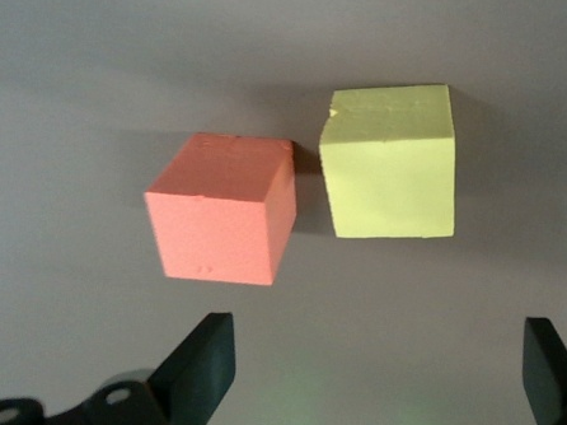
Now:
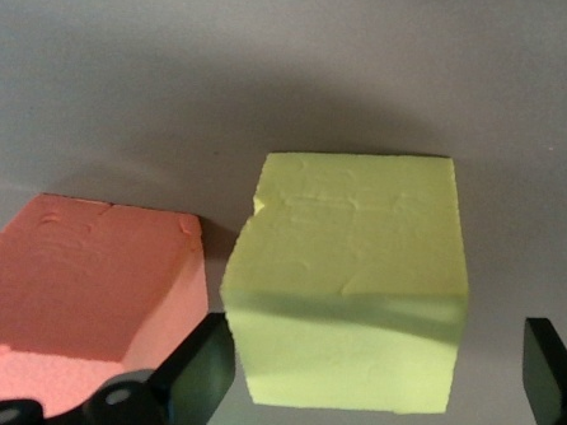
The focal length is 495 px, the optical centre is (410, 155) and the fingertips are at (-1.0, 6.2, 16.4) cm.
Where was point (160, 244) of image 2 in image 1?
[271, 153]
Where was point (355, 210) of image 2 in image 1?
[389, 111]
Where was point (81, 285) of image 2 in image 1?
[231, 171]
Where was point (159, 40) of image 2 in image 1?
[272, 23]
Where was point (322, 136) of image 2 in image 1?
[367, 77]
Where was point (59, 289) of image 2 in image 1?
[220, 173]
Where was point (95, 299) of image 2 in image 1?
[242, 177]
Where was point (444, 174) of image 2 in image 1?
[442, 91]
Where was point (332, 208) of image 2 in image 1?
[376, 111]
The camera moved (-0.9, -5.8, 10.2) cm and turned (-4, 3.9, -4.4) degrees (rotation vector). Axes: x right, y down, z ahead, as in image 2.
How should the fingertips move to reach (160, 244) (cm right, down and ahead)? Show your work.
In image 1: (271, 153)
Lens distortion: small
Without the rotation = (271, 153) rotated by (4, -3.9, 4.4) degrees = (235, 106)
Shift in y = 106 - 244 = -138 px
Pixels from centre = 106 - 155 = -49 px
Depth = (focal length * move down - pixels from centre * move ahead) / shift = (495 * (-5.8) - (-49) * 10.2) / (-138) = (-2871 - (-499.8)) / (-138) = -2371.2 / (-138) = 17.2 cm
Right of the camera = (x - centre x) * depth / focal length = (160 - 410) * 17.2 / 495 = -8.7 cm
Down from the camera = (y - centre y) * depth / focal length = (244 - 155) * 17.2 / 495 = 3.1 cm
From the fingertips = (right, down, depth) - fingertips = (-8.7, 3.1, 17.2) - (-1.0, 6.2, 16.4) = (-7.7, -3.1, 0.8) cm
Would the fingertips close on that exact spot? no
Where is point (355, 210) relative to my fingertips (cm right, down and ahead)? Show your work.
In image 1: (389, 111)
Lens distortion: small
Without the rotation = (389, 111) rotated by (4, -3.9, 4.4) degrees = (360, 73)
Shift in y = 73 - 210 = -137 px
Pixels from centre = 73 - 155 = -82 px
Depth = (focal length * move down - pixels from centre * move ahead) / shift = (495 * (-5.8) - (-82) * 10.2) / (-137) = (-2871 - (-836.4)) / (-137) = -2034.6 / (-137) = 14.9 cm
Right of the camera = (x - centre x) * depth / focal length = (355 - 410) * 14.9 / 495 = -1.7 cm
Down from the camera = (y - centre y) * depth / focal length = (210 - 155) * 14.9 / 495 = 1.7 cm
From the fingertips = (right, down, depth) - fingertips = (-1.7, 1.7, 14.9) - (-1.0, 6.2, 16.4) = (-0.7, -4.5, -1.5) cm
Would the fingertips close on that exact spot? no
